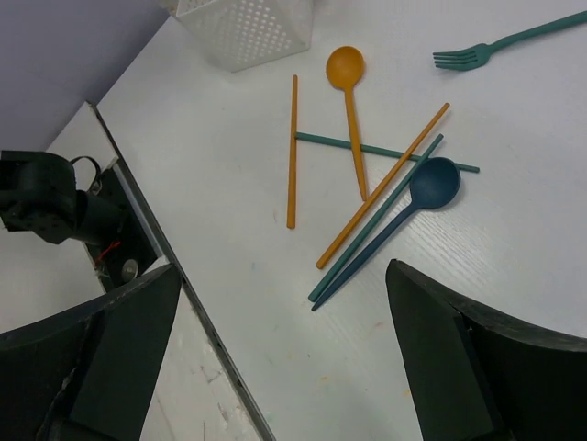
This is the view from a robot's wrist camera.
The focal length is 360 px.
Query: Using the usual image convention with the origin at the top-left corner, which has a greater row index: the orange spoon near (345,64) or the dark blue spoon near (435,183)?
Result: the dark blue spoon
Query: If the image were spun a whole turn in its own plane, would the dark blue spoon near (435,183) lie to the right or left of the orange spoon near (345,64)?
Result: right
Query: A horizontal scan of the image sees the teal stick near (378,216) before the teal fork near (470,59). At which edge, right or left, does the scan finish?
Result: right
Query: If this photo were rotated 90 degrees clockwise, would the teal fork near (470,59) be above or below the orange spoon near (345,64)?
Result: below
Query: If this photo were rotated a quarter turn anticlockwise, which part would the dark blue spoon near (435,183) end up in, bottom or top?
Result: top
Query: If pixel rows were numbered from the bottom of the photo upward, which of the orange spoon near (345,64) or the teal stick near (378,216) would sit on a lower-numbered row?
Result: the teal stick
